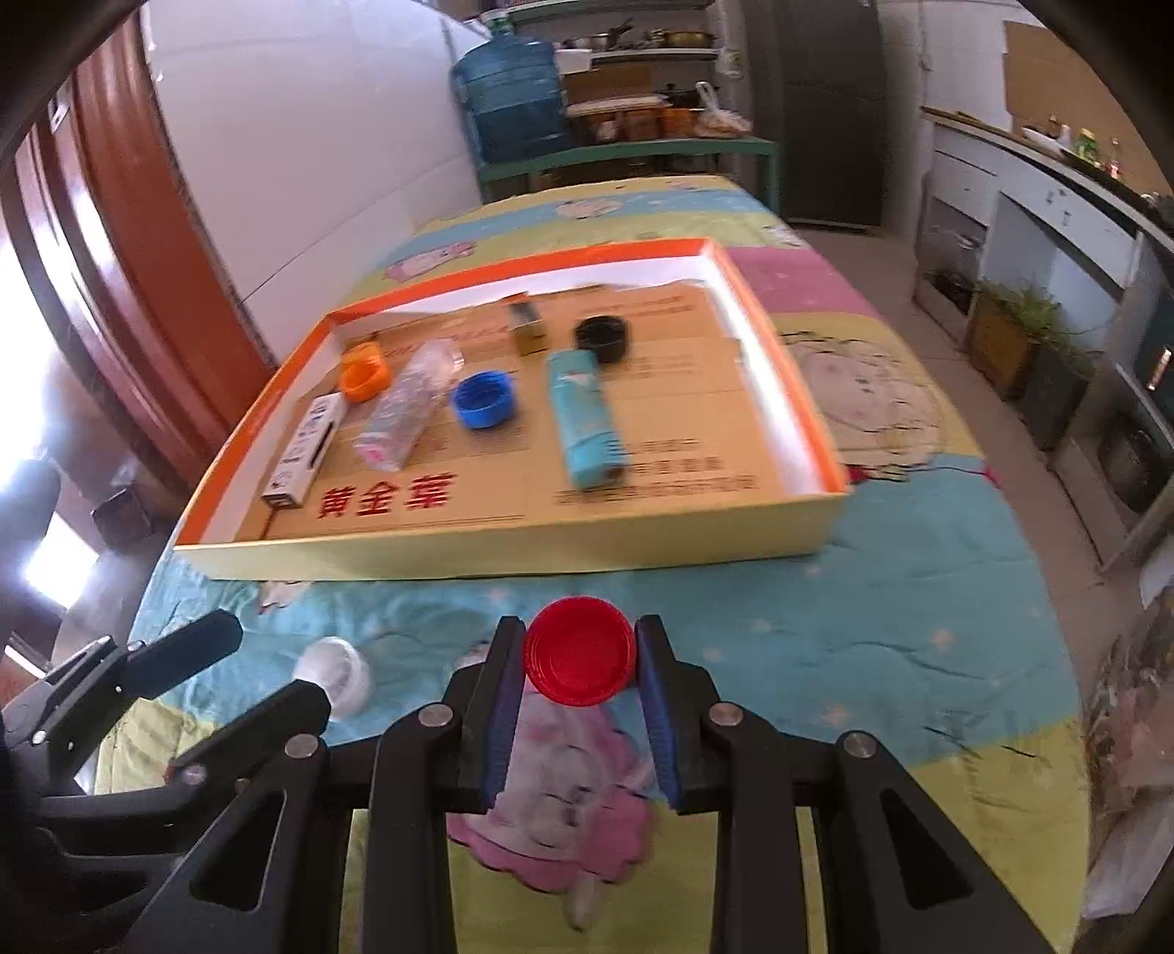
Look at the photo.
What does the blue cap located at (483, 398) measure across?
About 30 millimetres

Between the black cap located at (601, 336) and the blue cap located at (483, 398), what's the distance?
About 70 millimetres

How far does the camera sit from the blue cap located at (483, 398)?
About 212 millimetres

